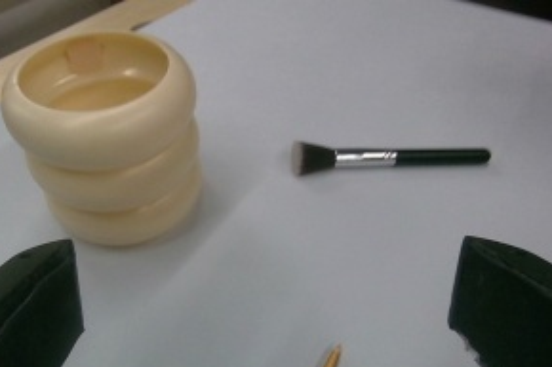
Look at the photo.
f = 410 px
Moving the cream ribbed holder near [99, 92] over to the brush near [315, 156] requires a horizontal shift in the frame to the right.
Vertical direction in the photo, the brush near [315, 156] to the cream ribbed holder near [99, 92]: up.
